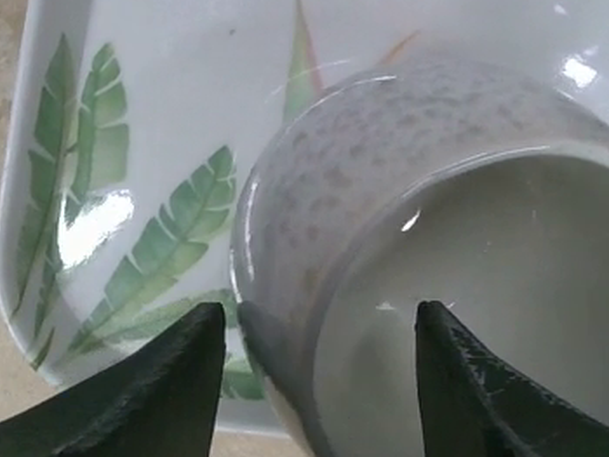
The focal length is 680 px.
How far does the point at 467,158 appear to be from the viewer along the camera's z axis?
105 mm

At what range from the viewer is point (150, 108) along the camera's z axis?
18.2cm

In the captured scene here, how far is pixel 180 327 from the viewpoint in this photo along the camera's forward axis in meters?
0.127

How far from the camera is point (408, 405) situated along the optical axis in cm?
16.2

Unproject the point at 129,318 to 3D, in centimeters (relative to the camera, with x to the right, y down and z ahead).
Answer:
(-4.9, 2.5, 19.6)

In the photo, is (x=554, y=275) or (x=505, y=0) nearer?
(x=554, y=275)

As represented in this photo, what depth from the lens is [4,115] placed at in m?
0.182

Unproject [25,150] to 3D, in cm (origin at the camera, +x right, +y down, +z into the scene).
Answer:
(-6.7, -1.9, 16.8)

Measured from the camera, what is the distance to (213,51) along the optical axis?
18.1 cm

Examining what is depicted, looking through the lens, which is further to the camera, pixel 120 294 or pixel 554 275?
pixel 120 294

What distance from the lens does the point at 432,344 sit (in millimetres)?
119

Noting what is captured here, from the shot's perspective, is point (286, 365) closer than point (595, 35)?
Yes

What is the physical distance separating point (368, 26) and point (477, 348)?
0.106 metres

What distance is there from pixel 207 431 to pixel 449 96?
77 mm

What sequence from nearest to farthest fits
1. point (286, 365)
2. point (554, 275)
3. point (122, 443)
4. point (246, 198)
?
point (122, 443), point (286, 365), point (554, 275), point (246, 198)

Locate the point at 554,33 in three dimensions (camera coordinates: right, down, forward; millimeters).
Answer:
(73, -57, 192)

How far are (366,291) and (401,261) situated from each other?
13 mm

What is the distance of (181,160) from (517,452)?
0.138 metres

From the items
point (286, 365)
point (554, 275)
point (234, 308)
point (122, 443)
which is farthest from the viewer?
point (234, 308)

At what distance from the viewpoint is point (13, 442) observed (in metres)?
0.077

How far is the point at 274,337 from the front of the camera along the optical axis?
12.4 cm

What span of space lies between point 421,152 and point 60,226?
4.53 inches

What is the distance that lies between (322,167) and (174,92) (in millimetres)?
72
